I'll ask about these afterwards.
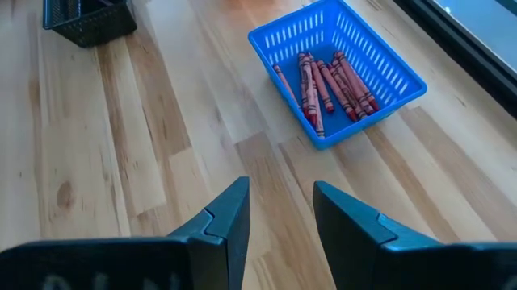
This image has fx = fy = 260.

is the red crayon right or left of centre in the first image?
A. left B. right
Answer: B
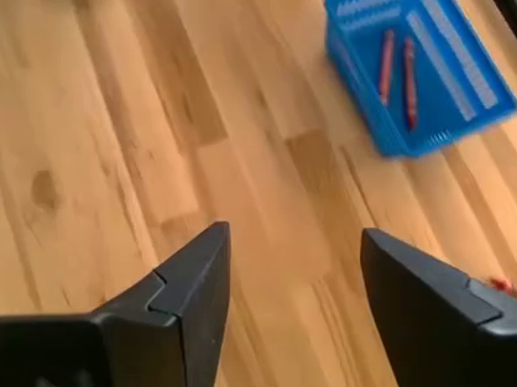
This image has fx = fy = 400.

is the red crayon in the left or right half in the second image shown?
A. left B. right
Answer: B
